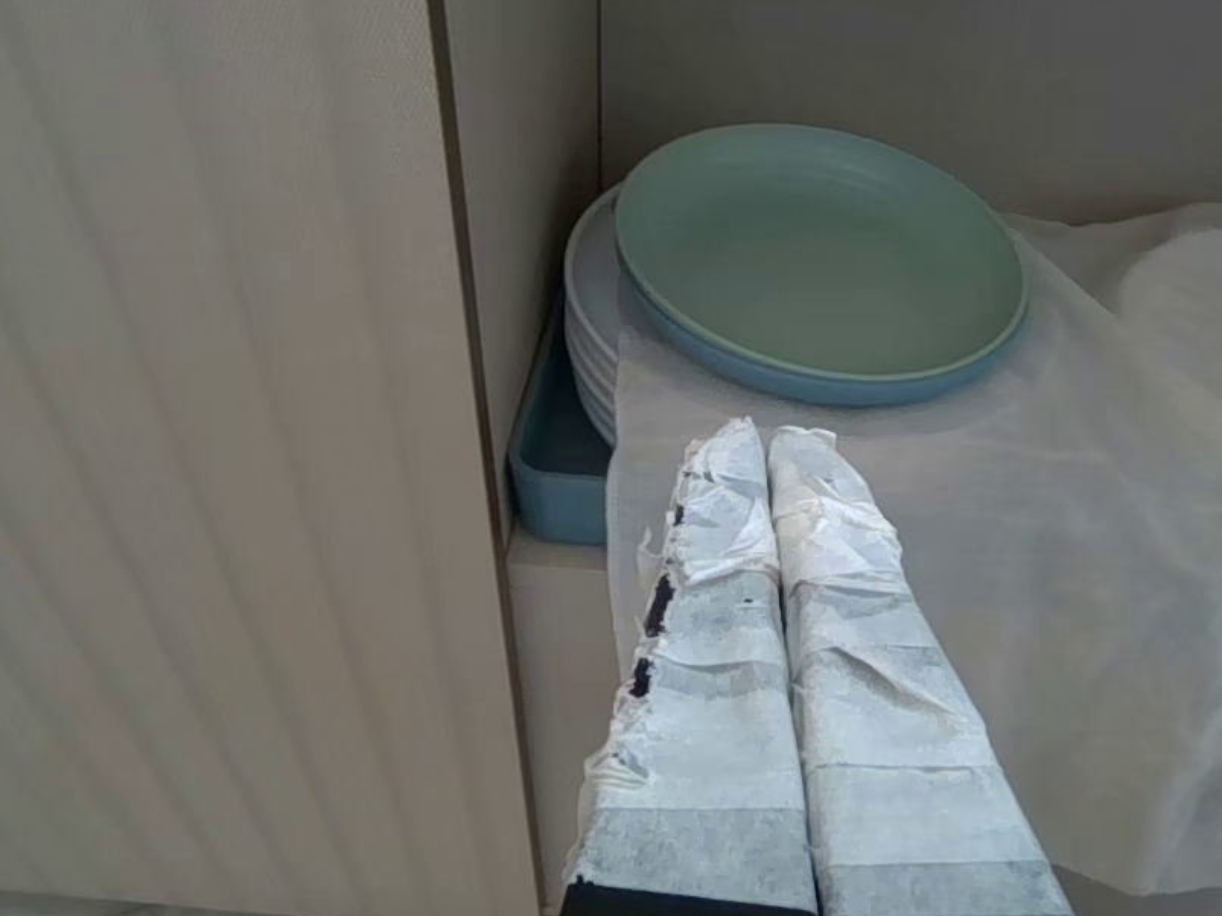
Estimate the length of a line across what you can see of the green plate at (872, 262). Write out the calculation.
True size ~ 18.7 cm
Endpoints: (617, 218), (1023, 288)
Apparent size = sqrt((1023 - 617)**2 + (288 - 218)**2) = 412 px
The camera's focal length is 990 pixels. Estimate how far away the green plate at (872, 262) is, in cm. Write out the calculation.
Depth = focal length * true size / apparent size = 990 * 18.7 / 412 = 44.9 cm
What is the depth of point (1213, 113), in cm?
60.4
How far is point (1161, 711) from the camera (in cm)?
41.8
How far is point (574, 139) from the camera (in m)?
0.505
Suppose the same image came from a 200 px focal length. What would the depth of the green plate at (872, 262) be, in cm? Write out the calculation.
Depth = focal length * true size / apparent size = 200 * 18.7 / 412 = 9.1 cm
